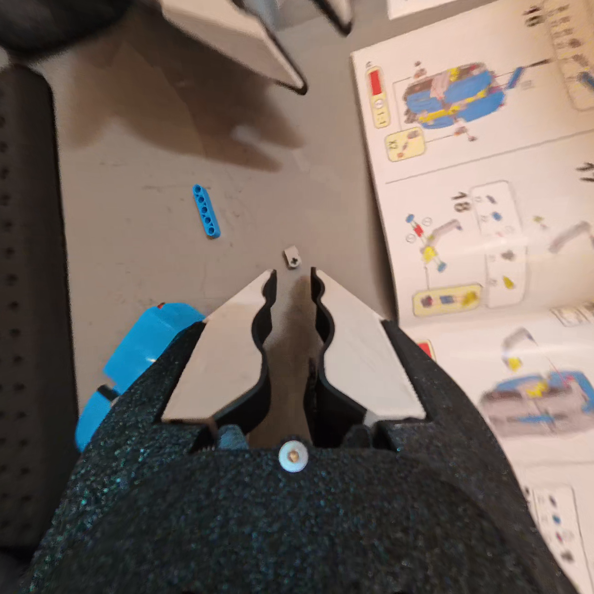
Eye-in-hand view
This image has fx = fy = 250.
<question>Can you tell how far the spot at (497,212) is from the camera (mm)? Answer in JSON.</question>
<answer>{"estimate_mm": 133}</answer>
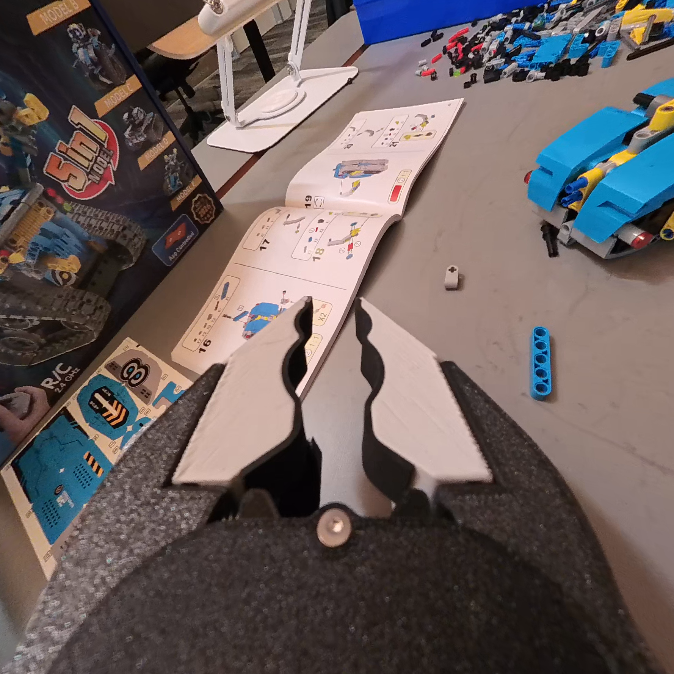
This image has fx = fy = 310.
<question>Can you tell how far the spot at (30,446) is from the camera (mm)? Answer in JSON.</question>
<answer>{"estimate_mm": 243}</answer>
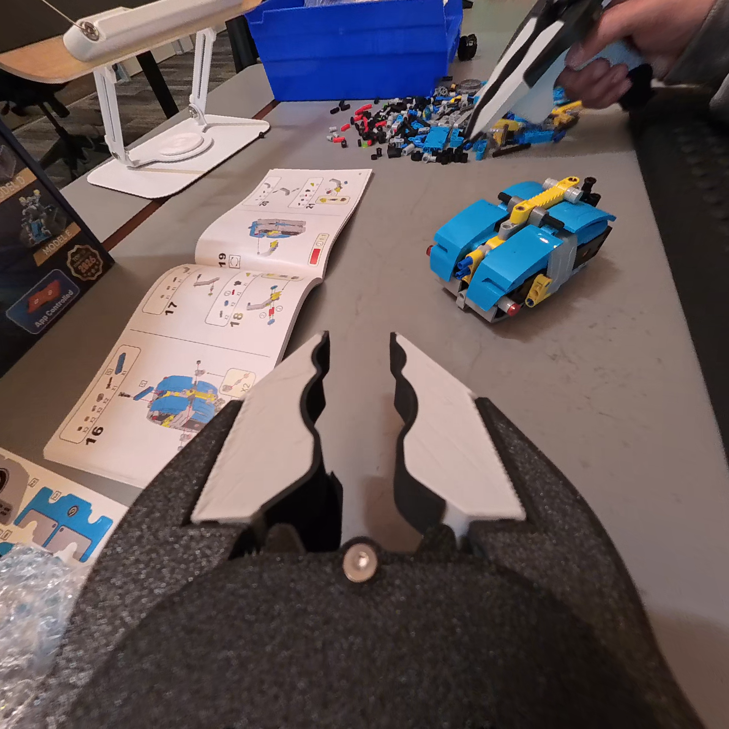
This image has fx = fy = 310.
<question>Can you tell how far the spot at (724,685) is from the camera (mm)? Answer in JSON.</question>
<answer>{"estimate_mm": 115}</answer>
